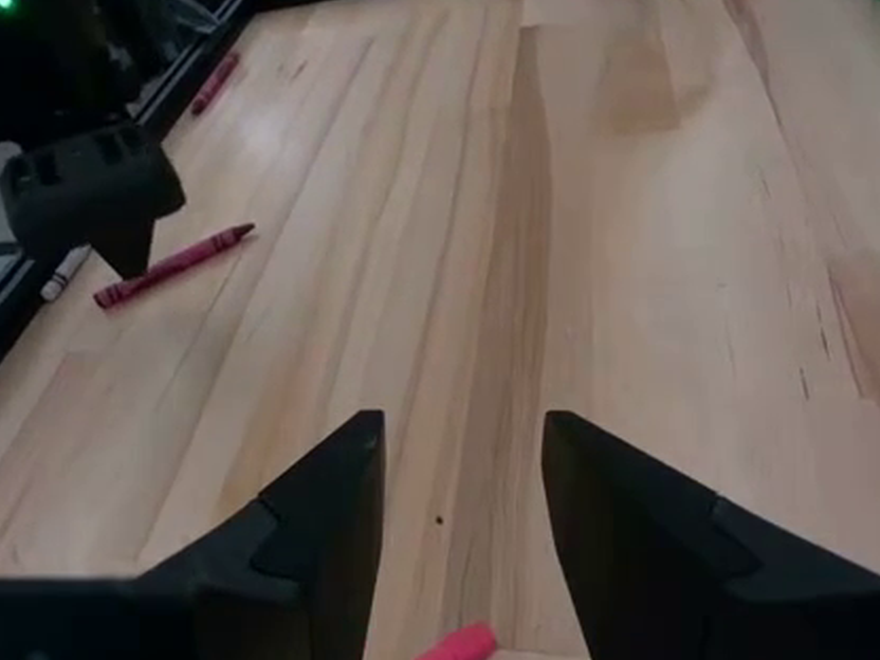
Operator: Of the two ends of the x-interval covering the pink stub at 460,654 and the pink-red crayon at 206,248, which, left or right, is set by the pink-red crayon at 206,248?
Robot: Left.
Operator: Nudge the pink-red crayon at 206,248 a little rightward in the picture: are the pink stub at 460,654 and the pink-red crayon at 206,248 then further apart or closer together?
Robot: Closer together.
